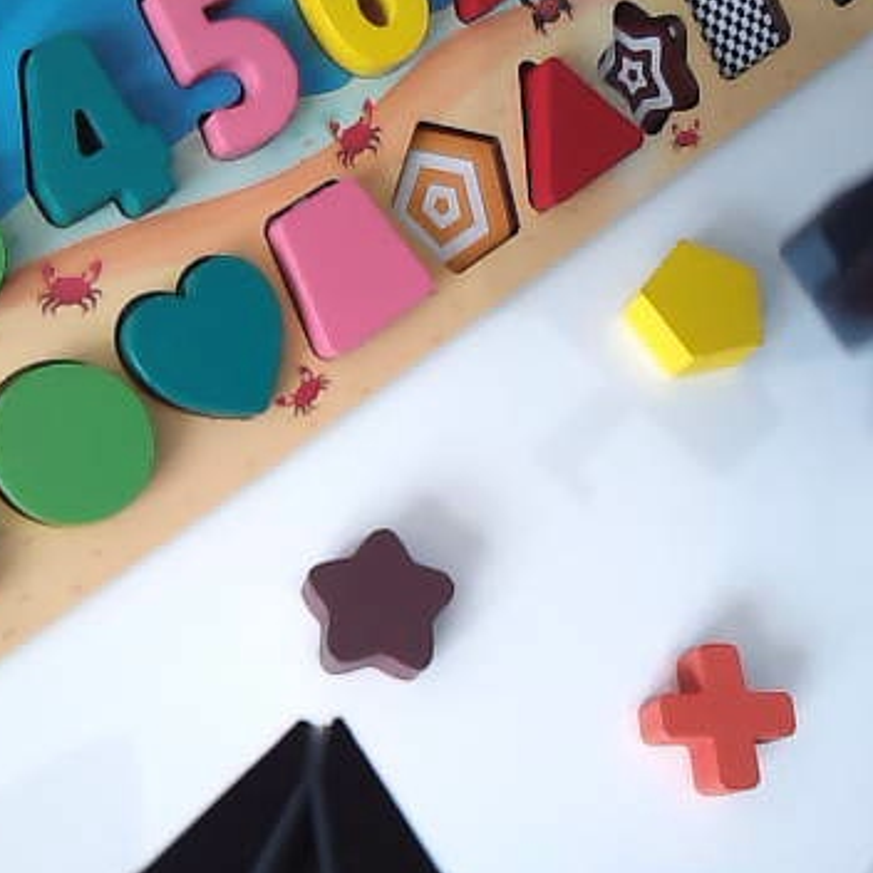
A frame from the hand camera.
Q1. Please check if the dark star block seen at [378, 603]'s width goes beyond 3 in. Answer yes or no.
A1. No.

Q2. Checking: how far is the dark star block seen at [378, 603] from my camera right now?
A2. 25.9 cm.

